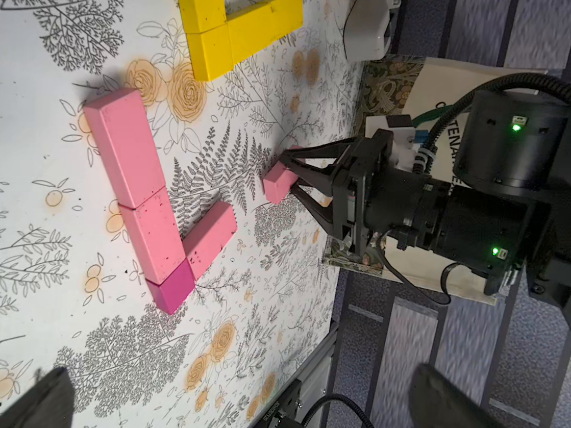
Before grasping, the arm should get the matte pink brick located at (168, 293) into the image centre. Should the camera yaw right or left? Left
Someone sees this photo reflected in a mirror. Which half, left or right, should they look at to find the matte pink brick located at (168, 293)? Right
